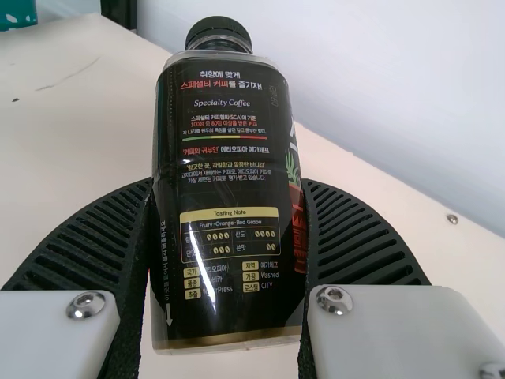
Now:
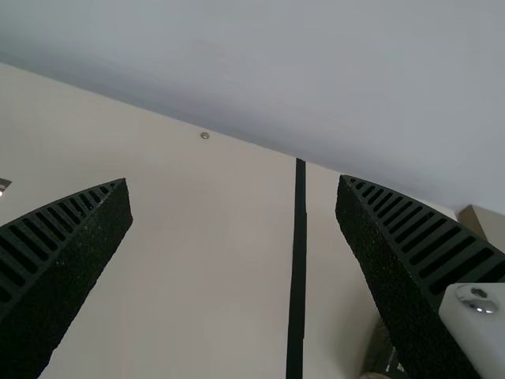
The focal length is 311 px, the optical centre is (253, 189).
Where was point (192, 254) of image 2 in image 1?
out of view
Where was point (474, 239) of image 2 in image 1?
on the gripper
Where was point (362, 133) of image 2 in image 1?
out of view
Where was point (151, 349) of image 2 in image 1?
out of view
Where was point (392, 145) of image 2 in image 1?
out of view
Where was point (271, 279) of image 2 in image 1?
out of view
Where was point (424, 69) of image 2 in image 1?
out of view
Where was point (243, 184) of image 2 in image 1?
out of view
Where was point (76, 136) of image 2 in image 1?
hidden
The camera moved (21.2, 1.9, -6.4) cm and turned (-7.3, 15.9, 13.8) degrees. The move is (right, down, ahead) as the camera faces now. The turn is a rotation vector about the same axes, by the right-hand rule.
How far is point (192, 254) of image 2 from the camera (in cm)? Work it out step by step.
Same point in image 1: out of view, so can't triangulate
Depth ≈ 37.0 cm
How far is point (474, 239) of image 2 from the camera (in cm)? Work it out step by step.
Same point in image 1: it moves with the camera, so can't triangulate
Depth ≈ 7.4 cm
